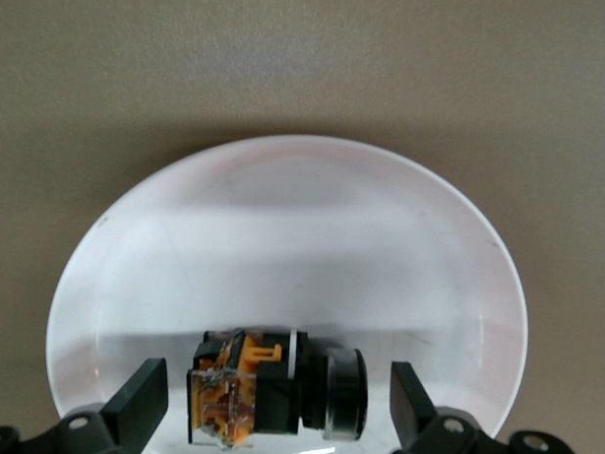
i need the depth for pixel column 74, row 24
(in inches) 4.9in.
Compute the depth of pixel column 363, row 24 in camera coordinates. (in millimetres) 131mm.
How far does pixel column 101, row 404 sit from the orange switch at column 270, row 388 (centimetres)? 6.9cm.
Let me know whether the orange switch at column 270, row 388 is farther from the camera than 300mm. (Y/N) N.
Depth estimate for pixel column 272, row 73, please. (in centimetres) 13.3cm.
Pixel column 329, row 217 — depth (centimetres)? 14.8cm.
